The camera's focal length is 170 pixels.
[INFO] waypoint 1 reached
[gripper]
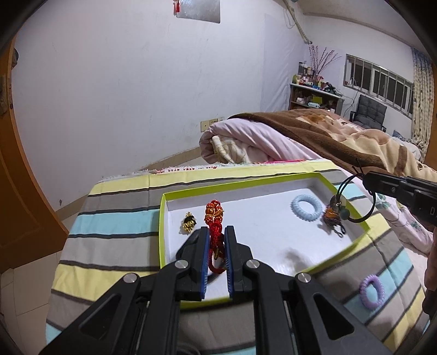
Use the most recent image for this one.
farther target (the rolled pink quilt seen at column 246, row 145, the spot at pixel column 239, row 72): the spot at pixel column 239, row 72
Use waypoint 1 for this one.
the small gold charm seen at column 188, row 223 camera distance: 21.1 centimetres
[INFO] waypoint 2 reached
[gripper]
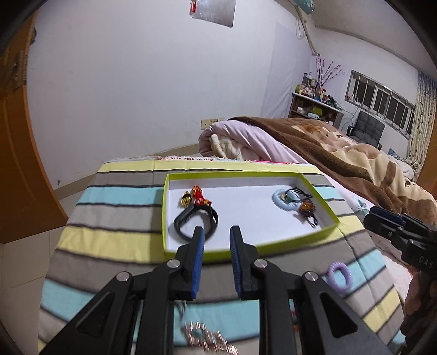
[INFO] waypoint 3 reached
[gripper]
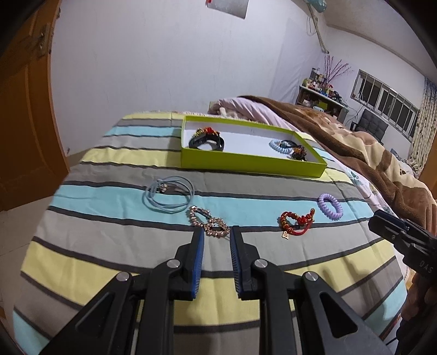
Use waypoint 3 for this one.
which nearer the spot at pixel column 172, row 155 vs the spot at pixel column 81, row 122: the spot at pixel column 172, row 155
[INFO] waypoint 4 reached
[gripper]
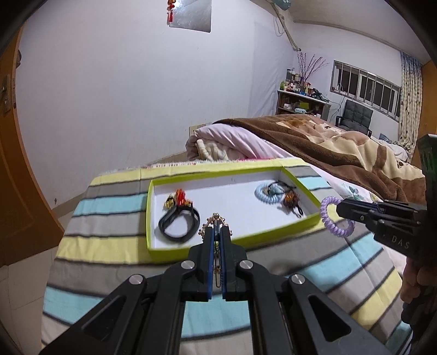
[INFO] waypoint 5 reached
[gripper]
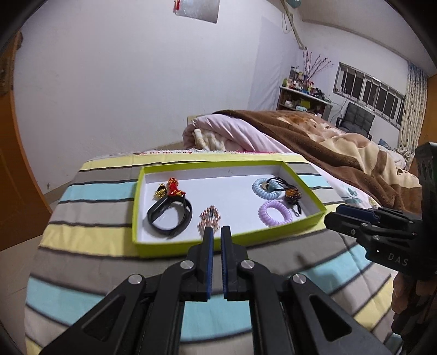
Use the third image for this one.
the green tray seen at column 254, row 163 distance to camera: 25.3 centimetres
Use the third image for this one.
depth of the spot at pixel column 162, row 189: 20.6 centimetres
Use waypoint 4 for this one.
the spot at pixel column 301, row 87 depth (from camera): 197.6 centimetres
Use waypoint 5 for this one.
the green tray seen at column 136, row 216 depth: 18.8 centimetres
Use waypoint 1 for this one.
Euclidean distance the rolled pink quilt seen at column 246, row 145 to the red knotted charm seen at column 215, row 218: 46.8 centimetres
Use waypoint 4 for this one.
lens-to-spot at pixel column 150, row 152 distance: 122.7 centimetres
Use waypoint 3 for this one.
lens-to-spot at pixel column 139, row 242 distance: 14.7 centimetres
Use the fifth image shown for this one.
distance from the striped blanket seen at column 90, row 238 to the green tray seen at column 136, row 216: 8.3 centimetres
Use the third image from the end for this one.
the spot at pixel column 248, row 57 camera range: 120.6 centimetres
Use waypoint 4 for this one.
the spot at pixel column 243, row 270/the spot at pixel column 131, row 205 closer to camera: the spot at pixel column 243, row 270
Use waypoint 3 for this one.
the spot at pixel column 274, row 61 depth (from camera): 137.7 centimetres
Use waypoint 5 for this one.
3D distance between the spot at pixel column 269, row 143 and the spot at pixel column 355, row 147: 49.2 centimetres
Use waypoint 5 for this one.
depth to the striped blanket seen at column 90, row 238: 17.5 centimetres
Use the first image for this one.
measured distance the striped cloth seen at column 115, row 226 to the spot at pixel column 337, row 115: 185.5 centimetres
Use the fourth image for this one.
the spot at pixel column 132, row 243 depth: 21.5 centimetres
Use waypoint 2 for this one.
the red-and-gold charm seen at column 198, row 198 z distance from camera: 25.5 centimetres
